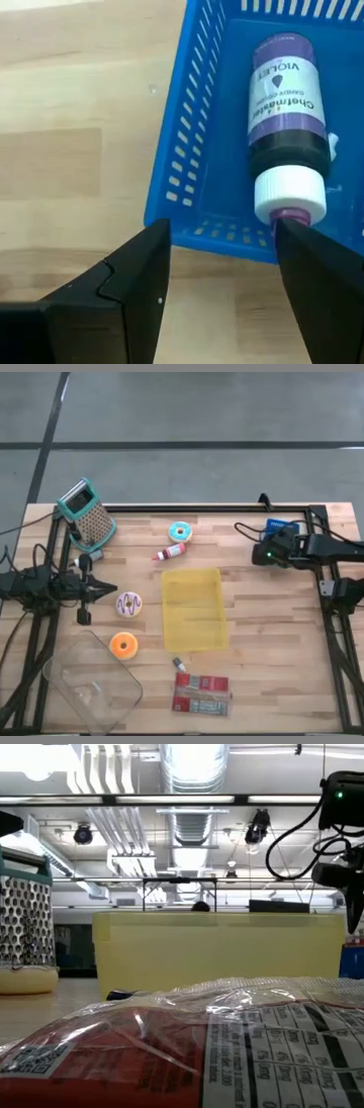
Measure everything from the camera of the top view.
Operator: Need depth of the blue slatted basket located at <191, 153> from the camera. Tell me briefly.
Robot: The z-distance from the camera to the blue slatted basket located at <191, 153> is 170 mm.
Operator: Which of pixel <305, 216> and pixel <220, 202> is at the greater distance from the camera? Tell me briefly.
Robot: From the camera's viewpoint, the farther of pixel <305, 216> and pixel <220, 202> is pixel <220, 202>.
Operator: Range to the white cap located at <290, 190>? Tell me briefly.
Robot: From the viewpoint of this photo, the white cap located at <290, 190> is 125 mm away.
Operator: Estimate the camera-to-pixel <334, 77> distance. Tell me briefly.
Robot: In this image, the depth of pixel <334, 77> is roughly 190 mm.
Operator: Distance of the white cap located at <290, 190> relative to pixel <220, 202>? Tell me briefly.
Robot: The estimated distance from the white cap located at <290, 190> to pixel <220, 202> is 68 mm.
